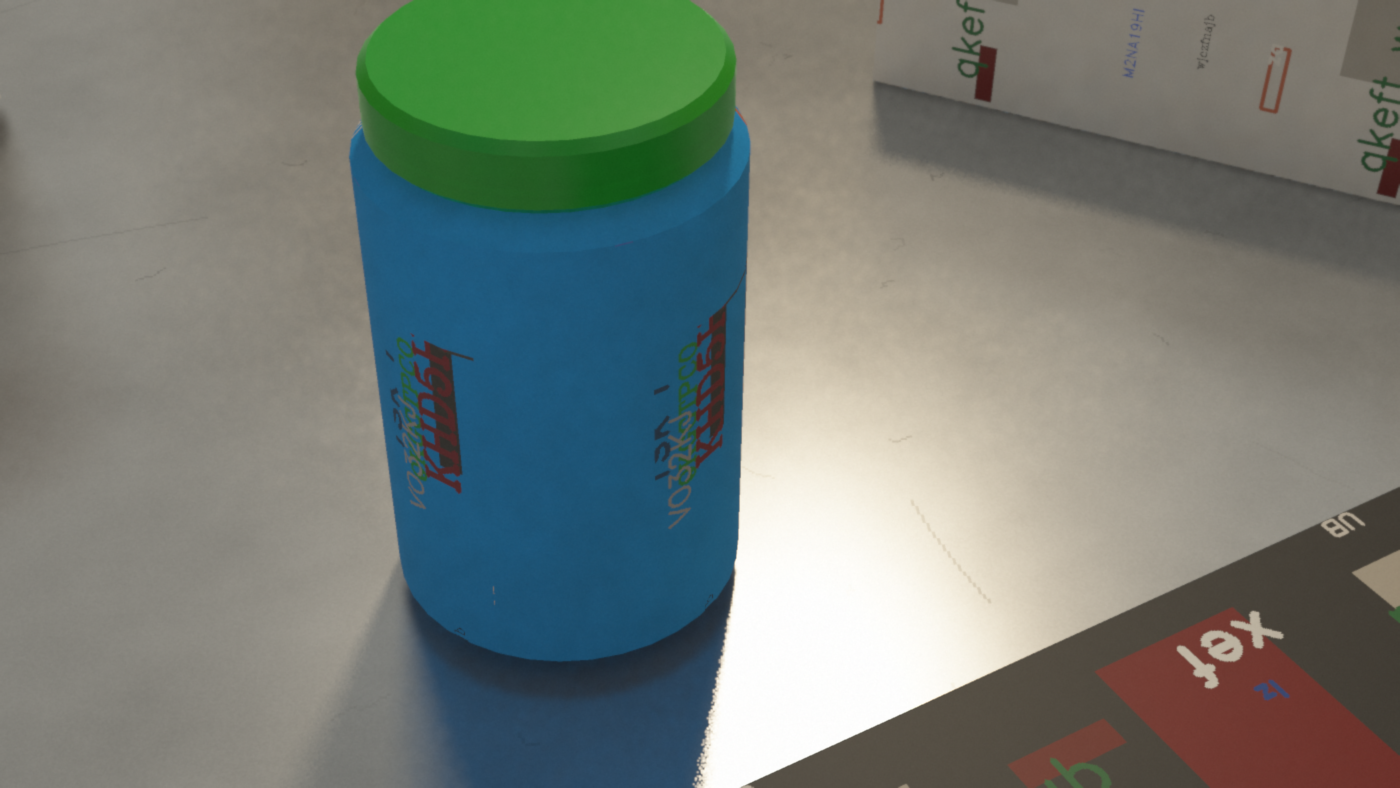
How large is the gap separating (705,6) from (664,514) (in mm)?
315

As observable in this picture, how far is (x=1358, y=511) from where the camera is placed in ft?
1.36

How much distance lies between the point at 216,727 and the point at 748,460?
5.65 inches

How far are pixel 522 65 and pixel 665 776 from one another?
0.15 m

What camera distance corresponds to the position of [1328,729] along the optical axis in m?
0.36

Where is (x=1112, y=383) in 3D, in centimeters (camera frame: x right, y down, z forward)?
(10.8, -0.3, 48.4)

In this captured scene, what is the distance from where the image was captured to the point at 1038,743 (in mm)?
360

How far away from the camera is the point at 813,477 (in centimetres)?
45.4

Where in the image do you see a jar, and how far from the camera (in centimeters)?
[557, 312], 34.0 centimeters

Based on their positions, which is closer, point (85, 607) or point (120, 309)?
point (85, 607)

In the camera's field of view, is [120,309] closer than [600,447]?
No

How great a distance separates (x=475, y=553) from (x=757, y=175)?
0.22 m

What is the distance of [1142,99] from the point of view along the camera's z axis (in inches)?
22.41

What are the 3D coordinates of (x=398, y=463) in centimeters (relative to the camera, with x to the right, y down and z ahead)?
(-6.3, 1.5, 38.7)

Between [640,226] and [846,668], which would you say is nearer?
[640,226]

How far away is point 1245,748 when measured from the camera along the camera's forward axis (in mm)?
359

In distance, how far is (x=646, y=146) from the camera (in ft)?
1.08

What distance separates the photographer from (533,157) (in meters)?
0.32
